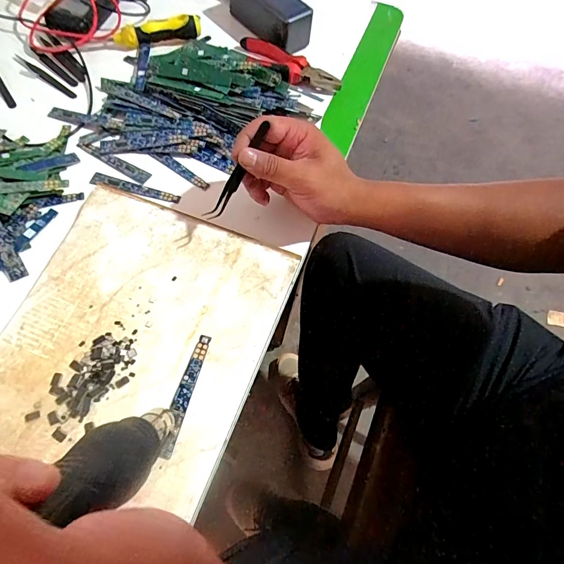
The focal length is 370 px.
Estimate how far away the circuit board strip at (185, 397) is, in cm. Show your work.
Endpoints: (203, 335), (161, 458)
True size ≈ 10.8 cm
Size in the image = √((203 − 161)² + (458 − 335)²) = 130 px
Distance from the camera = focal length × true size ÷ size in the image = 370 × 10.8 ÷ 130 = 30.7 cm
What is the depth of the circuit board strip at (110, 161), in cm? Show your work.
Endpoints: (78, 144), (147, 180)
True size ≈ 9.0 cm
Size in the image = √((147 − 78)² + (180 − 144)²) = 78 px
Distance from the camera = focal length × true size ÷ size in the image = 370 × 9.0 ÷ 78 = 42.7 cm
